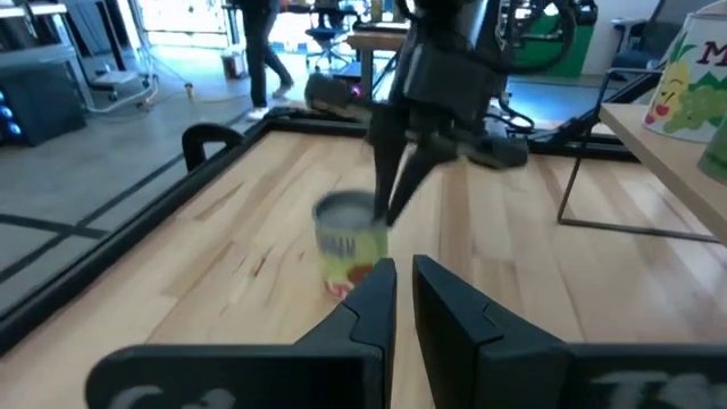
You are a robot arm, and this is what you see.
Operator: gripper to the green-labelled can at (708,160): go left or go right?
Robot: right
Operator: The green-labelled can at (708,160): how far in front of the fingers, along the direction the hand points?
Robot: around 14.0 cm
